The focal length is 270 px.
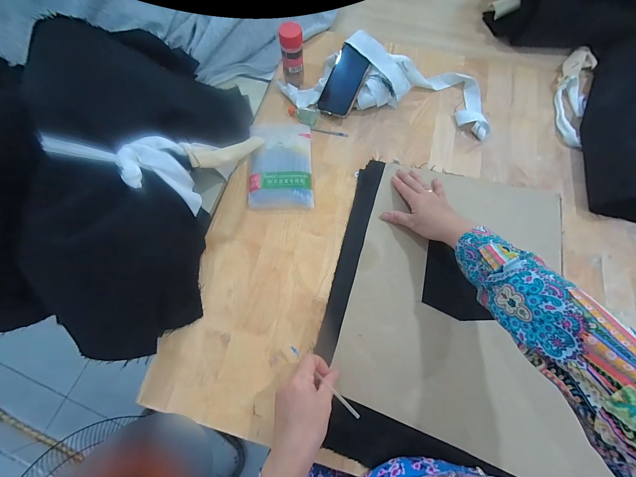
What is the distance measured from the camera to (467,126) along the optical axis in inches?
20.78

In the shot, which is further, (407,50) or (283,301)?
(407,50)

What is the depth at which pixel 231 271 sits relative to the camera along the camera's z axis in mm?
438

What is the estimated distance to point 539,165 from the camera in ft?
1.64

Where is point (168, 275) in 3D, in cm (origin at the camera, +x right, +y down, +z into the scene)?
(-22.0, 5.4, 39.2)

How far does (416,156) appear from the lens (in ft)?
1.68

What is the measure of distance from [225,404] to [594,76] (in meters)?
0.94

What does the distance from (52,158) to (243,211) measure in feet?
0.81

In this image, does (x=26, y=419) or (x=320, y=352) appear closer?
(x=320, y=352)

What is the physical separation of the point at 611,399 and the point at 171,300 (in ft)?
1.59

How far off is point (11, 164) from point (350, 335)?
493mm

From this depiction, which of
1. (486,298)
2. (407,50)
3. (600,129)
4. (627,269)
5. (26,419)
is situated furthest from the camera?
(26,419)

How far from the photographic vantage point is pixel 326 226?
1.519ft

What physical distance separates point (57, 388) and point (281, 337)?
3.914 ft

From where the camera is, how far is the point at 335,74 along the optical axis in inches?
20.96

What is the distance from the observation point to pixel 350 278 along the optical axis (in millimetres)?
430

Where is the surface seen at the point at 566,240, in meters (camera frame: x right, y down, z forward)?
(0.416, 0.004, 0.452)

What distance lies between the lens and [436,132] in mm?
528

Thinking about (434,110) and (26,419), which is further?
(26,419)

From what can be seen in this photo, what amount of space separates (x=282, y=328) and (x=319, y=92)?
455 mm

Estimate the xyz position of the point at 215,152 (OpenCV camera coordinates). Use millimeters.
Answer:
(-166, -139, 432)

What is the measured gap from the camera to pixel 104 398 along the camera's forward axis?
3.430ft

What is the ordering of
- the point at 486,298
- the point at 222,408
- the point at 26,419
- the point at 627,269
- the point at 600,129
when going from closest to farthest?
the point at 486,298
the point at 222,408
the point at 627,269
the point at 600,129
the point at 26,419
